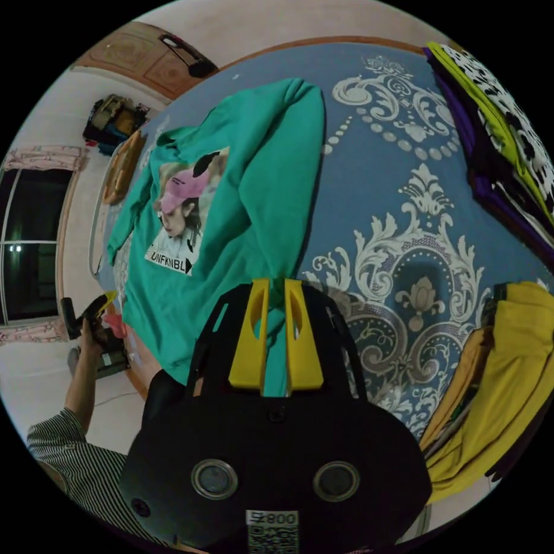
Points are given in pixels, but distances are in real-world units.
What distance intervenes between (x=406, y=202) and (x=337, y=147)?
104mm

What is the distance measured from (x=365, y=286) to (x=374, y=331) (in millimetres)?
48

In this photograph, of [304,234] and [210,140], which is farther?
[210,140]

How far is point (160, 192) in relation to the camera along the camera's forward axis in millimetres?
286

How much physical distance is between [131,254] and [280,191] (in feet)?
1.457

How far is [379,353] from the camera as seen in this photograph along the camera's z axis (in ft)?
0.490

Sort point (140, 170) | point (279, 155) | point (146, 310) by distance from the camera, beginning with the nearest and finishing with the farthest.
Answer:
1. point (279, 155)
2. point (146, 310)
3. point (140, 170)

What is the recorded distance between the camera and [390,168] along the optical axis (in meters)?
0.140

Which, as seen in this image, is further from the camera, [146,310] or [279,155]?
[146,310]

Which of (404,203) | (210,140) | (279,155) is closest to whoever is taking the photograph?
(404,203)

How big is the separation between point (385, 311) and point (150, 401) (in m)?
0.508

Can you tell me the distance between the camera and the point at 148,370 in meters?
1.427

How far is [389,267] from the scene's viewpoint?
0.483 ft

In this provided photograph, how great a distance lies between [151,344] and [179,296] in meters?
0.173

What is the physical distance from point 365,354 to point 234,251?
0.657 feet

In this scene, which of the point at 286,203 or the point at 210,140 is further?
the point at 210,140

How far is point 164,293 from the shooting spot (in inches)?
11.36

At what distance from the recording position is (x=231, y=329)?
0.256 feet

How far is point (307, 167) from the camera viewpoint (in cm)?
17.4

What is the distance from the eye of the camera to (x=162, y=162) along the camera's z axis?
0.904 feet

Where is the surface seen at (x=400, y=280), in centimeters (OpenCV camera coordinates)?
(12.3, 0.2, 14.3)

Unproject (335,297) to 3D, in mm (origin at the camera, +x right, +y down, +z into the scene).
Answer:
(62, 21, 171)

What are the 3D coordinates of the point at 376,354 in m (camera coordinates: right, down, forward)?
(0.107, 0.081, 0.151)
